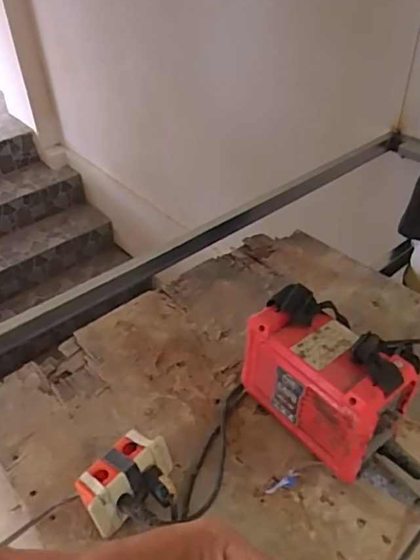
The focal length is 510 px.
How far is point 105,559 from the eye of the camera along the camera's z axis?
254 millimetres

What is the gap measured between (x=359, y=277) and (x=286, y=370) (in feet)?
1.283

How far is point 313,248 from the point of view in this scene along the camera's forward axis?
1026 mm

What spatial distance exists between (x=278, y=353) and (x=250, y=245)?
0.437 metres

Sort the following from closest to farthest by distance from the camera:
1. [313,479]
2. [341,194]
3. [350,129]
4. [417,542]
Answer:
[417,542] < [313,479] < [341,194] < [350,129]

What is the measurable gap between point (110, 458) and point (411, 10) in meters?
1.231

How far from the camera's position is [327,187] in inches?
52.36

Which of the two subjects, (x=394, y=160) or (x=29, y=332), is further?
(x=394, y=160)

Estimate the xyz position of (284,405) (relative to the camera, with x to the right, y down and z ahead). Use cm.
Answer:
(10.1, 17.1, 68.9)

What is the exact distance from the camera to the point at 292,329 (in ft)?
2.192

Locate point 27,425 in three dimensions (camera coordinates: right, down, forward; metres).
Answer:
(-0.258, 0.207, 0.733)

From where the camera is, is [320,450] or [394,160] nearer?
[320,450]

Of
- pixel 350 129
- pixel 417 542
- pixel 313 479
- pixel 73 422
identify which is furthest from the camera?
pixel 350 129

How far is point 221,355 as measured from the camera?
822 mm

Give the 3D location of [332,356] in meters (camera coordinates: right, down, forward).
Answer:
(0.155, 0.097, 0.637)

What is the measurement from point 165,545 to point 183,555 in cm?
1.0

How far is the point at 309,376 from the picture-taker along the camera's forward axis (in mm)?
622

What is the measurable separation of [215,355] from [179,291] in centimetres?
16.6

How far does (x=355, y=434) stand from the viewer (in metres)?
0.597

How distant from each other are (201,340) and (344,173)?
0.740 metres

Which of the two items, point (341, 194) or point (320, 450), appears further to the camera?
point (341, 194)

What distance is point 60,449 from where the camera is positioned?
71.3cm

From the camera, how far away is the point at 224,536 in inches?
10.18
